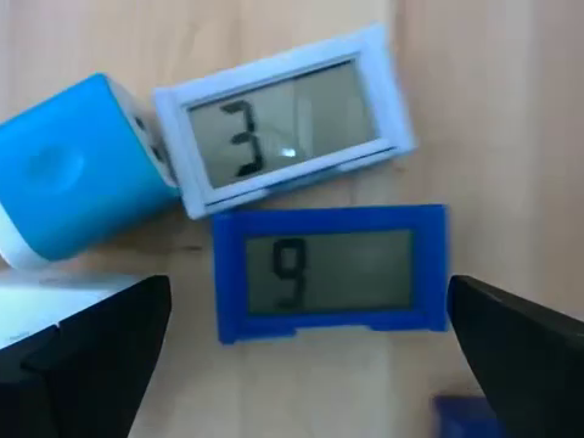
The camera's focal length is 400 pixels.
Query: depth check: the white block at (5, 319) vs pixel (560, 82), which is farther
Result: pixel (560, 82)
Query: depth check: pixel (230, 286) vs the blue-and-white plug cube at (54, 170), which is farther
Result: pixel (230, 286)
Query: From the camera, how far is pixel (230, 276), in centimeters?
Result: ~10.4 cm
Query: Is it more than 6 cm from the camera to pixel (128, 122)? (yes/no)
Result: yes
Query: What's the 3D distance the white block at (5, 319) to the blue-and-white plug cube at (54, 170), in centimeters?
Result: ~3.6 cm
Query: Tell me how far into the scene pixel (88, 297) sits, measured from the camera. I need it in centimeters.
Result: ~8.8 cm
